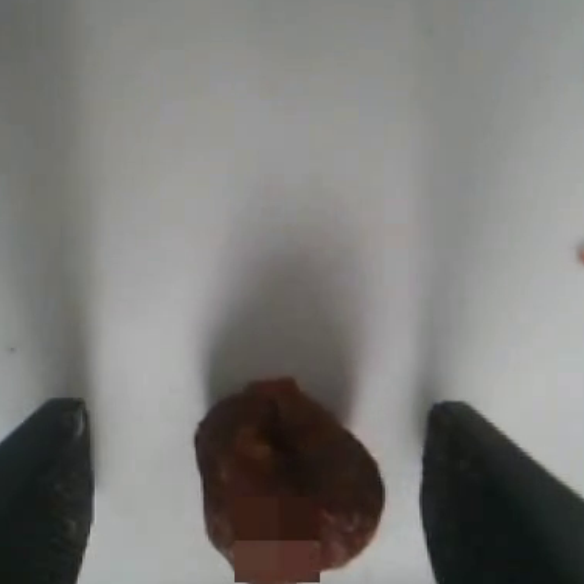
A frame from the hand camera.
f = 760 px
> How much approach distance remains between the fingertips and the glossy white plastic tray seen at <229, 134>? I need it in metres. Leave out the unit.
0.027
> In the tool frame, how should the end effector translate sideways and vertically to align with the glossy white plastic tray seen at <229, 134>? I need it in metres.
0.004 to the left; 0.044 up
